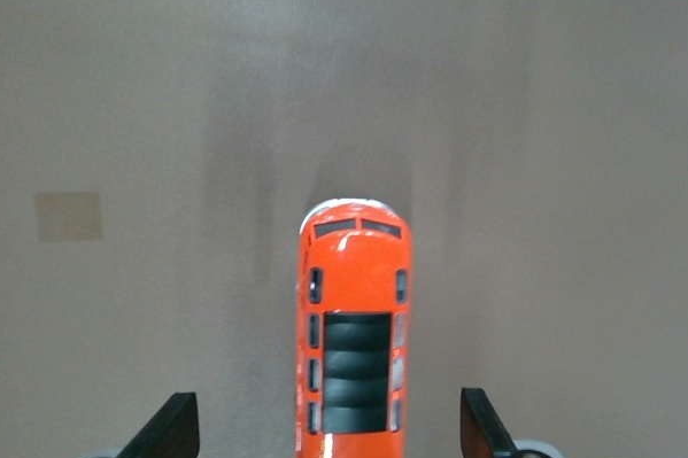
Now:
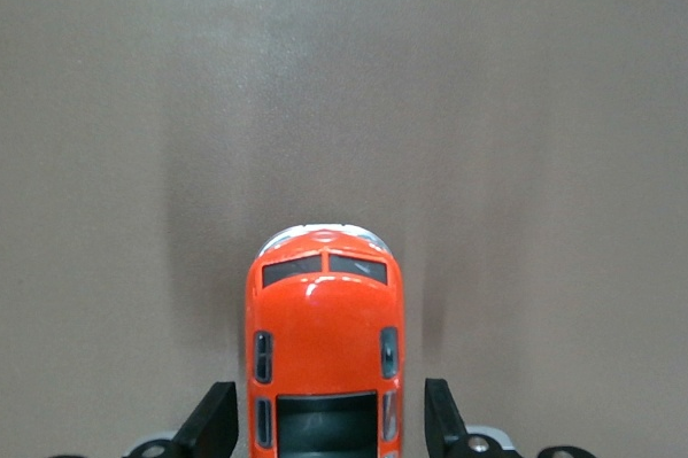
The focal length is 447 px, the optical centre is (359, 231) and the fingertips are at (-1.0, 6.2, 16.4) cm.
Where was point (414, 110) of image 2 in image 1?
[422, 116]
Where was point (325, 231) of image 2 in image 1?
[356, 204]
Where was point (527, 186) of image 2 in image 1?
[508, 176]
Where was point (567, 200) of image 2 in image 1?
[540, 187]
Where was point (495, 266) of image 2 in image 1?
[480, 237]
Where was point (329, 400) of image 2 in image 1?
[359, 316]
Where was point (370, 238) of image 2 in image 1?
[388, 209]
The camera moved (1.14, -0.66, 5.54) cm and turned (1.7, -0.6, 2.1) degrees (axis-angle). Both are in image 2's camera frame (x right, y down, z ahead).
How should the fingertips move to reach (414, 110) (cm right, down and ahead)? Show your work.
Match in image 1: (422, 116)
Lens distortion: small, but the point shifts too little to triangulate reliably
Estimated depth ≈ 16.9 cm
Right of the camera = (x - centre x) * depth / focal length = (414 - 359) * 16.9 / 447 = 2.1 cm
Down from the camera = (y - centre y) * depth / focal length = (110 - 231) * 16.9 / 447 = -4.6 cm
Offset = (right, down, depth) - fingertips = (2.1, -4.6, 16.9) - (-1.0, 6.2, 16.4) = (3.1, -10.8, 0.5) cm
Between the fingers? no
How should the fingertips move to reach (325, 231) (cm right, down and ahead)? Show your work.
Match in image 1: (356, 204)
Lens distortion: small
Corrected for the turn = (356, 204) rotated by (-1.7, 0.6, -2.1) degrees = (360, 217)
Shift in x = 360 - 325 = 35 px
Pixels from centre = 360 - 359 = 1 px
Depth = (focal length * move right - pixels from centre * move ahead) / shift = (447 * 1.14 - 1 * 5.54) / 35 = (509.58 - 5.54) / 35 = 504.04 / 35 = 14.4 cm
Right of the camera = (x - centre x) * depth / focal length = (325 - 359) * 14.4 / 447 = -1.1 cm
Down from the camera = (y - centre y) * depth / focal length = (231 - 231) * 14.4 / 447 = 0.0 cm
Offset = (right, down, depth) - fingertips = (-1.1, 0.0, 14.4) - (-1.0, 6.2, 16.4) = (-0.1, -6.2, -2.0) cm
Between the fingers? no
